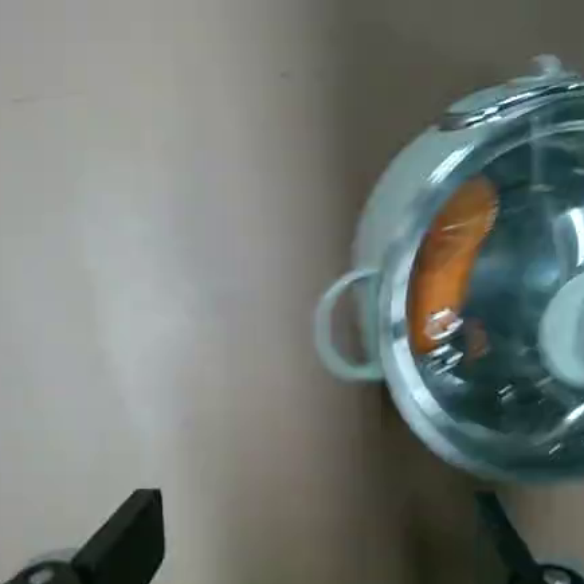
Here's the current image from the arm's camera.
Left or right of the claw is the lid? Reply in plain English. Pretty sure it's right.
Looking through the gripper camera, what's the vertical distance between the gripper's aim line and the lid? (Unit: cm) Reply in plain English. The lid is 5.7 centimetres up.
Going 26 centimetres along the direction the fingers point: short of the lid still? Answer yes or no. No.
